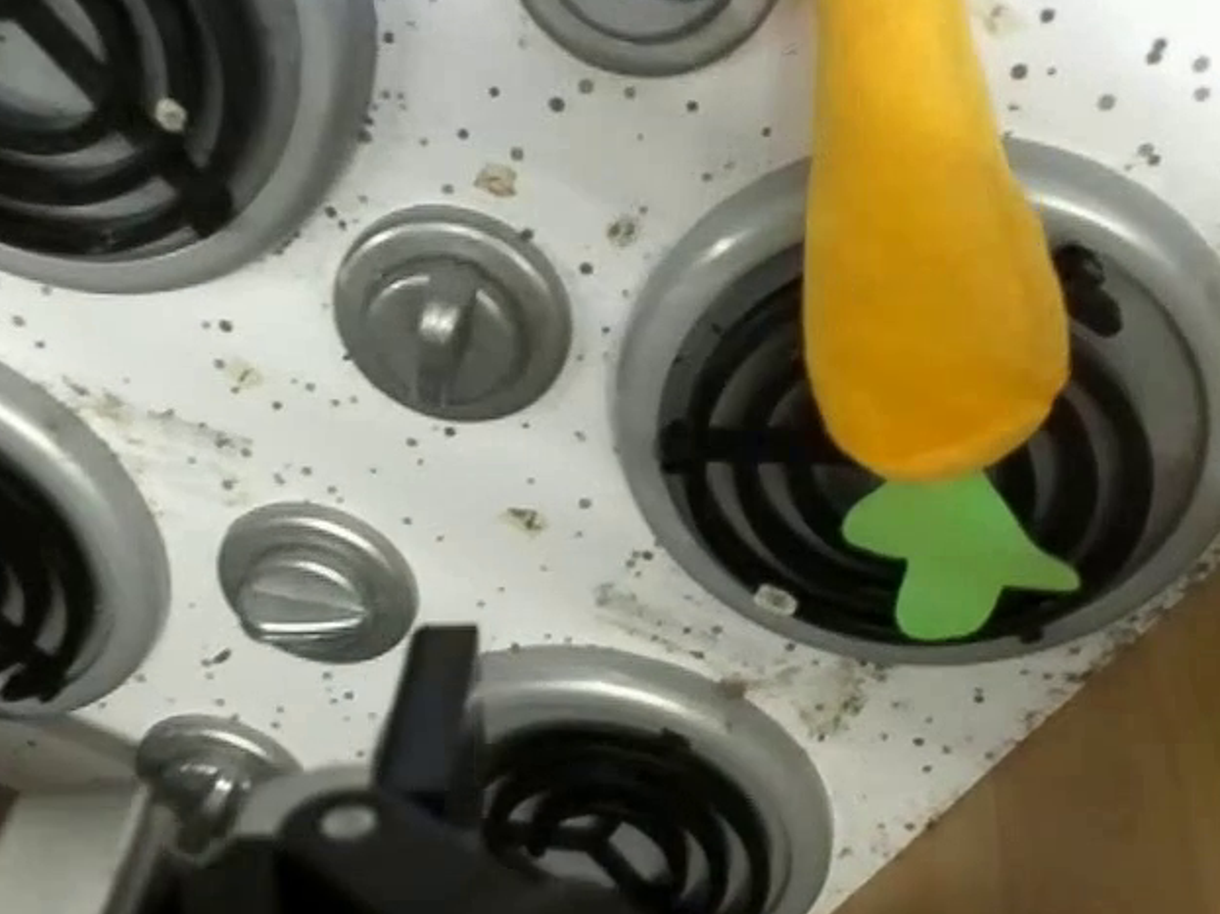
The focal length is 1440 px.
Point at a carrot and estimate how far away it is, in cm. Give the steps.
Location: (927, 235)
Endpoints: (806, 229), (1038, 215)
Size in the image = sqrt((1038 - 806)^2 + (229 - 215)^2) = 232 px
Real size ≈ 3.9 cm
Depth = focal length * real size / size in the image = 1440 * 3.9 / 232 = 24.2 cm
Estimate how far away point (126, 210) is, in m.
0.300
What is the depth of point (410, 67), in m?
0.281
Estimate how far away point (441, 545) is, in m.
0.355
